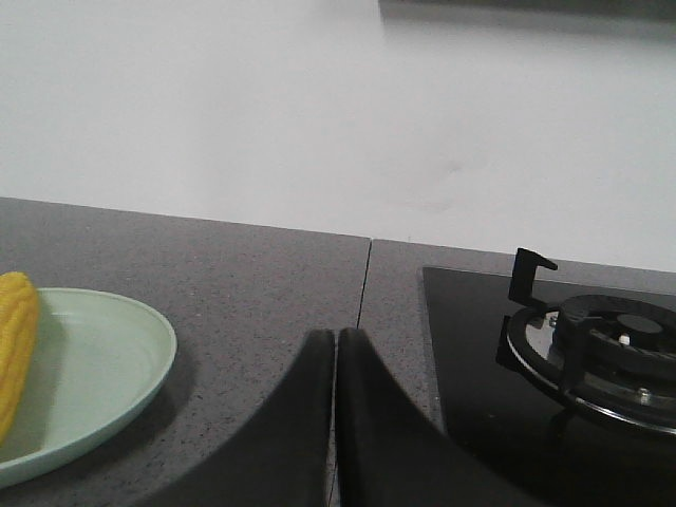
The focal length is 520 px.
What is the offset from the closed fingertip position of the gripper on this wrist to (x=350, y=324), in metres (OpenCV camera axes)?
(0.010, 0.042, 0.307)

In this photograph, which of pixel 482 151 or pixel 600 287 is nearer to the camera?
pixel 600 287

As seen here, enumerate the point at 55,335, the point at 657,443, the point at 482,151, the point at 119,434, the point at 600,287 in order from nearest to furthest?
the point at 119,434 < the point at 657,443 < the point at 55,335 < the point at 600,287 < the point at 482,151

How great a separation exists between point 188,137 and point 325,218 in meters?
0.20

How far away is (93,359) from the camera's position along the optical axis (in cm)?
33.4

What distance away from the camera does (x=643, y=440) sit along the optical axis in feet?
1.04

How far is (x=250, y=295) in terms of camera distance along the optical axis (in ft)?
1.52

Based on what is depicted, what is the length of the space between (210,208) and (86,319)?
322 mm

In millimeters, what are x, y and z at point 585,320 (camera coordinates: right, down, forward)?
(167, 57, 357)

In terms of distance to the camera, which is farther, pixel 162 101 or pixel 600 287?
pixel 162 101

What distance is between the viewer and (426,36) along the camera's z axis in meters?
0.59

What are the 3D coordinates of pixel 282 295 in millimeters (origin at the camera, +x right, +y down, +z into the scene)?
(-50, 53, 470)

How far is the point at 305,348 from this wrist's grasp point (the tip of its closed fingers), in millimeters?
20

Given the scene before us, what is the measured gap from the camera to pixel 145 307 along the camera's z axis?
1.179ft

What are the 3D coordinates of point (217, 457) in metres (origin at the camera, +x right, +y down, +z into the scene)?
(-0.016, 0.029, 0.069)

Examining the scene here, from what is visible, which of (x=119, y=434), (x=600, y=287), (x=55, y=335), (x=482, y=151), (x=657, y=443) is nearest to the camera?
(x=119, y=434)

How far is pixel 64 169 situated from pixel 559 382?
2.071ft

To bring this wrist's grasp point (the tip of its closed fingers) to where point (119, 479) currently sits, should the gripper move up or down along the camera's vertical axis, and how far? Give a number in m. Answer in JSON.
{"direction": "down", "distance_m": 0.087}

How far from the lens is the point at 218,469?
6.5 centimetres

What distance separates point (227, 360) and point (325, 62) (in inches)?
15.19

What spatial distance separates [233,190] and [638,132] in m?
0.48

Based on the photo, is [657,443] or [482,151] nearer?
[657,443]

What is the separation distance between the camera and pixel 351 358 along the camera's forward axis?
10.1 cm

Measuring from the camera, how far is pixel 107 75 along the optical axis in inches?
25.24

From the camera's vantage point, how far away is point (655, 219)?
625 millimetres

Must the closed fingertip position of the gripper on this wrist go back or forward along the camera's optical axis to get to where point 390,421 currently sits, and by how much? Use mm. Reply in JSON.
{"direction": "back", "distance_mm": 41}

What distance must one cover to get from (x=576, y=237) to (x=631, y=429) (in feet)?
1.19
